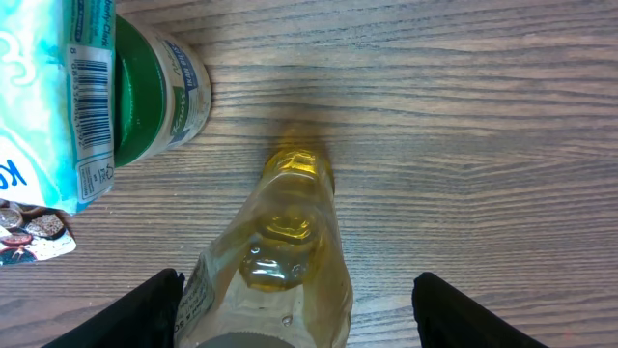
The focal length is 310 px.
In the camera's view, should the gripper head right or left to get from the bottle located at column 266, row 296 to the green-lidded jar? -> Left.
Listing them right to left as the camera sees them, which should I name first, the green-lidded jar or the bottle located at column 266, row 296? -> The bottle.
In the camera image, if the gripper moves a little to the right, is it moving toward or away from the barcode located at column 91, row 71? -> Away from.
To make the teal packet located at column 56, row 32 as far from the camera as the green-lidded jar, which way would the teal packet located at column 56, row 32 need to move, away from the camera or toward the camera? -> Away from the camera.
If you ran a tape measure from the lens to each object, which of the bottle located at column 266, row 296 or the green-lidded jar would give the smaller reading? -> The bottle.
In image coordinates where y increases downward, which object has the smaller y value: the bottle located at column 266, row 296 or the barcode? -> The barcode.
